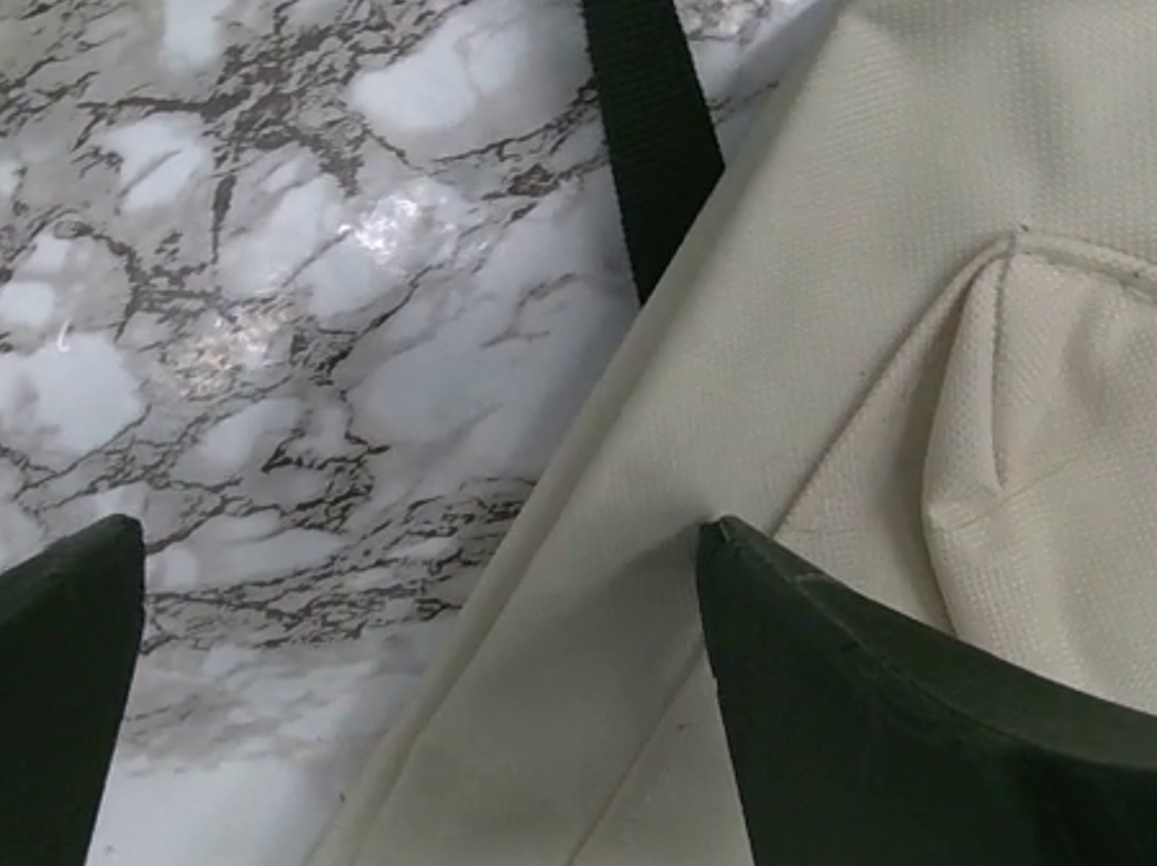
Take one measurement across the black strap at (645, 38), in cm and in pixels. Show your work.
Physical size ≈ 1.5 cm
Edges: (590, 49), (681, 31)
Size in the image = √((681 − 590)² + (49 − 31)²) = 93 px
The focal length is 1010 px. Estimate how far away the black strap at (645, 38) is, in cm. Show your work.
Depth = focal length × physical size ÷ size in the image = 1010 × 1.5 ÷ 93 = 16.3 cm
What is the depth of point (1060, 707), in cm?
7.9
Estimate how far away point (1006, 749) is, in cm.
6.7
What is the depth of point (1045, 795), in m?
0.061
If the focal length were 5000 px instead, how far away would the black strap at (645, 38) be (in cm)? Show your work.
Depth = focal length × physical size ÷ size in the image = 5000 × 1.5 ÷ 93 = 80.6 cm
